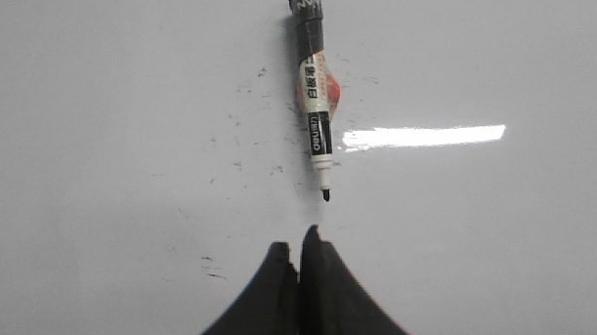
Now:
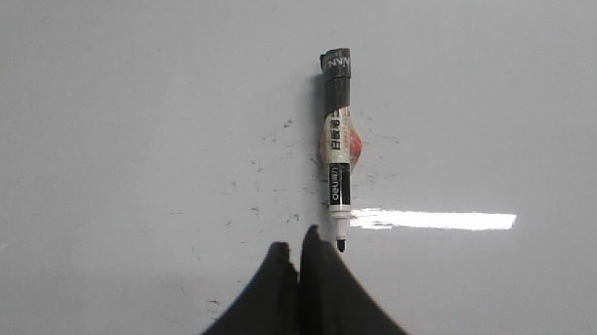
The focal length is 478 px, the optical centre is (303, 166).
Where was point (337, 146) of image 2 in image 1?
[314, 95]
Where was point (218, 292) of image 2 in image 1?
[209, 249]
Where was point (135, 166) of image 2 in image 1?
[108, 131]
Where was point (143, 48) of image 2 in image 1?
[98, 2]
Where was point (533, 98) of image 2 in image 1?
[514, 22]
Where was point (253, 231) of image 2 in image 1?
[238, 187]
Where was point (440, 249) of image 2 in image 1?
[425, 187]
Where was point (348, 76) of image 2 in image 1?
[319, 18]
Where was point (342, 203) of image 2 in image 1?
[324, 153]
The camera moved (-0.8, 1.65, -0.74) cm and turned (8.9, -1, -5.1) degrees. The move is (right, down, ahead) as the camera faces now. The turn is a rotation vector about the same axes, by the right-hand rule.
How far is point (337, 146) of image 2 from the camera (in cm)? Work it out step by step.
Match in image 1: (314, 95)
Lens distortion: small
Without the rotation = (314, 95) rotated by (-8.9, 1, 5.1) degrees = (325, 171)
Disparity in y = 171 - 146 = 25 px
Pixels from centre = 171 - 166 = 5 px
Depth = (focal length * move down - pixels from centre * move ahead) / disparity = (478 * 1.65 - 5 * (-0.74)) / 25 = (788.7 - (-3.7)) / 25 = 792.4 / 25 = 31.7 cm
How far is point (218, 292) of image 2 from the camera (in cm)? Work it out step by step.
Match in image 1: (209, 249)
Lens distortion: small
Without the rotation = (209, 249) rotated by (-8.9, 1, 5.1) degrees = (204, 319)
Disparity in y = 319 - 292 = 27 px
Pixels from centre = 319 - 166 = 153 px
Depth = (focal length * move down - pixels from centre * move ahead) / disparity = (478 * 1.65 - 153 * (-0.74)) / 27 = (788.7 - (-113.22)) / 27 = 901.92 / 27 = 33.4 cm
